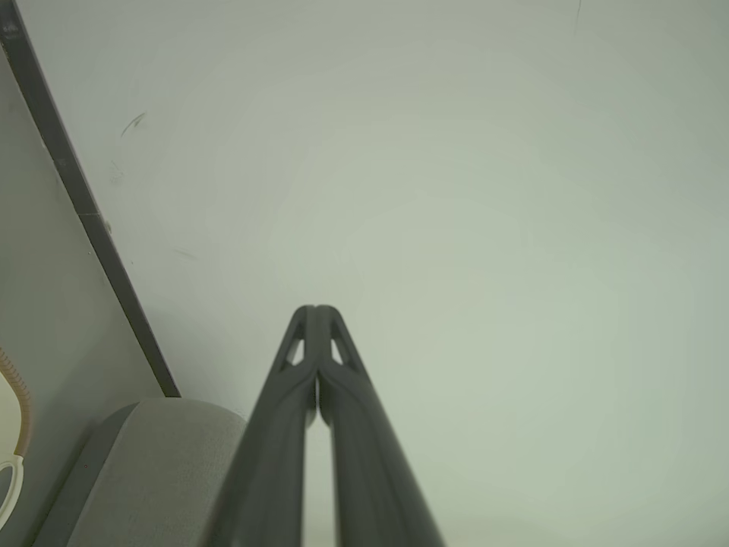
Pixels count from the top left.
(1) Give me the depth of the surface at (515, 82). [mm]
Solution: 649 millimetres
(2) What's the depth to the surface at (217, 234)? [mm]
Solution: 754 millimetres
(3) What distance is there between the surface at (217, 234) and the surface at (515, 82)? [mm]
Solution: 617 millimetres
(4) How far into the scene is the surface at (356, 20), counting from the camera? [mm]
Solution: 606 millimetres
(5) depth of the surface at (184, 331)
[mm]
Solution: 868 millimetres
